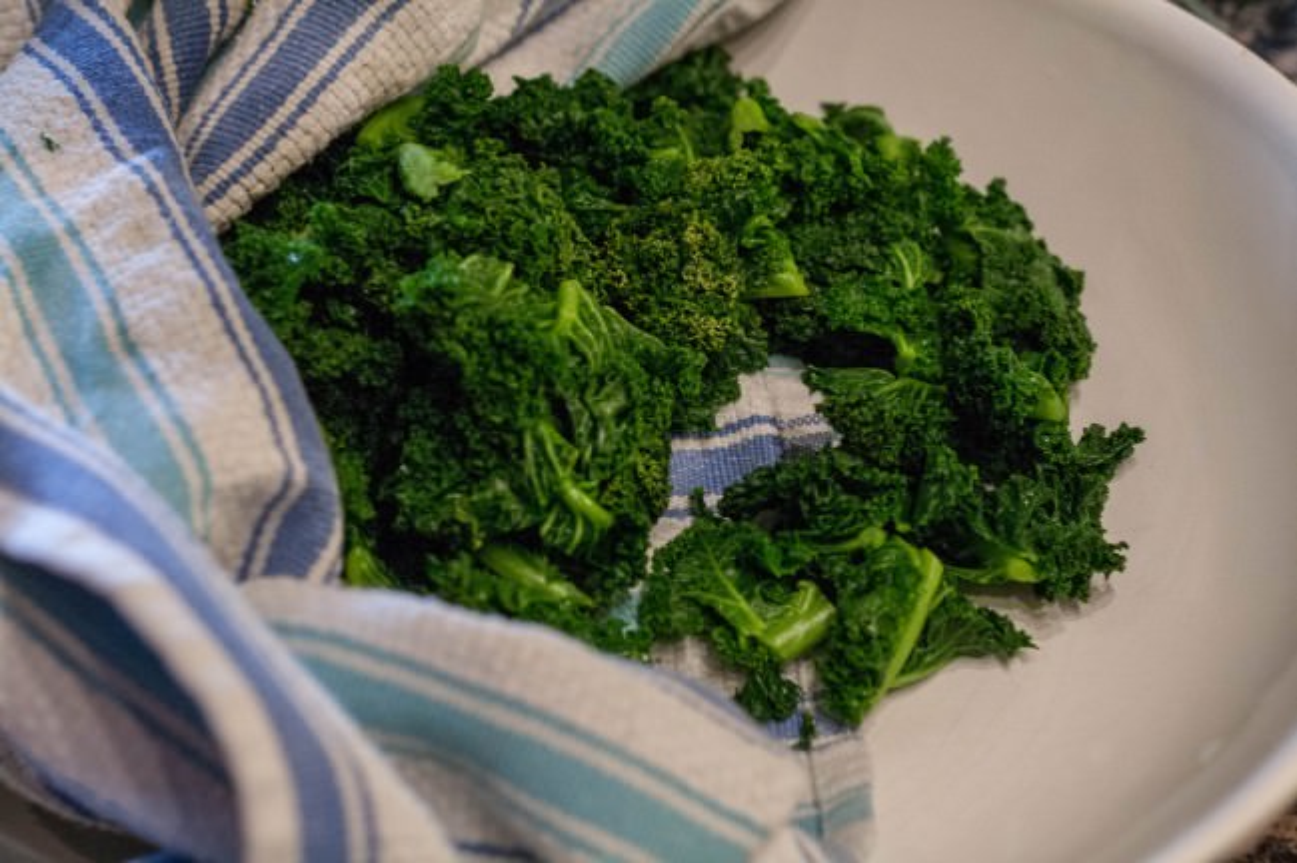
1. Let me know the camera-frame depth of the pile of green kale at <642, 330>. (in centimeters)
48.3
